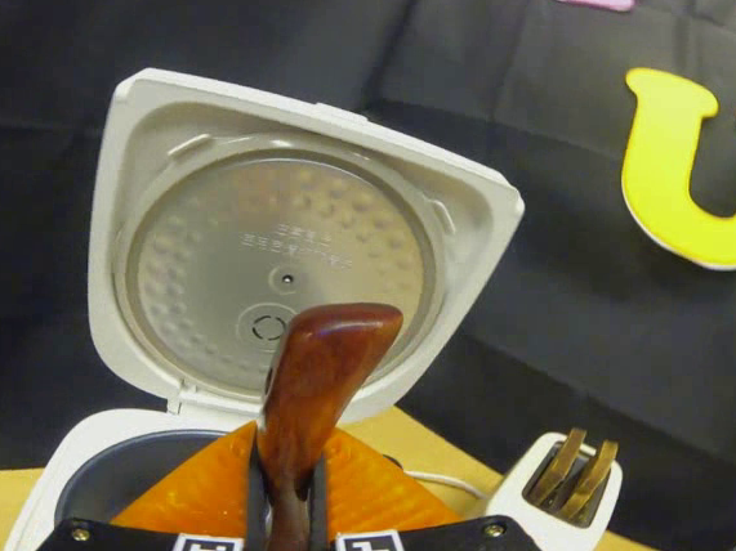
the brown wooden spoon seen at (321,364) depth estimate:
3.6 in
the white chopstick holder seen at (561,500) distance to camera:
11.6 in
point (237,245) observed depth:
8.2 in
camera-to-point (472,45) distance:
28.2 in
